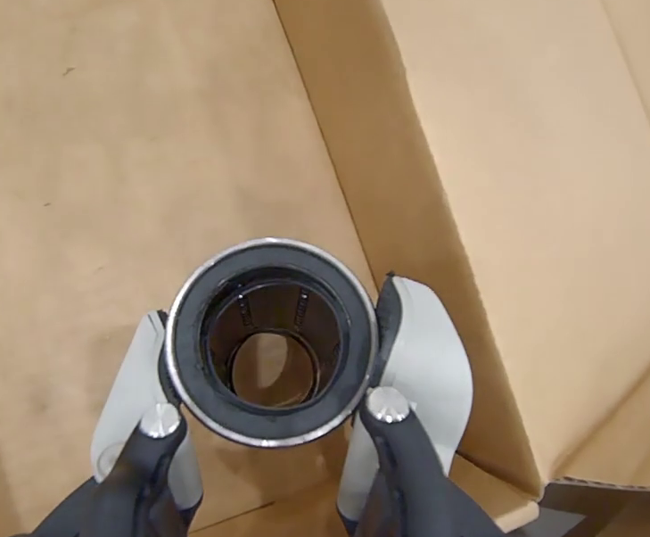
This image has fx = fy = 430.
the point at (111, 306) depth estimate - 16.8 centimetres
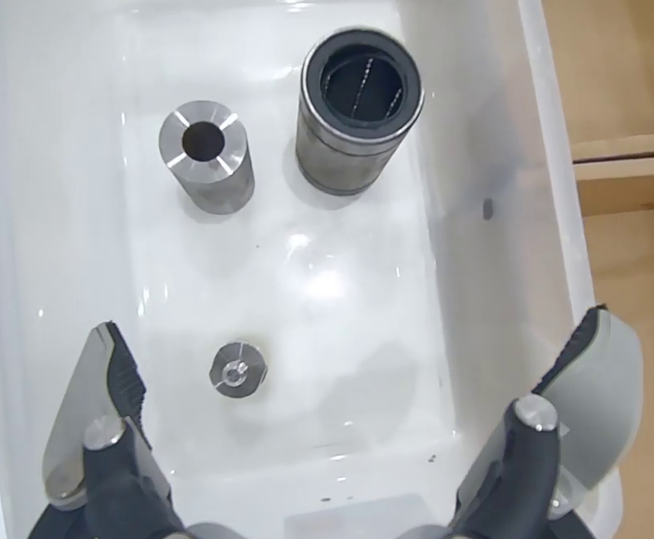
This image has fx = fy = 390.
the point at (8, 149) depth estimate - 13.0 centimetres
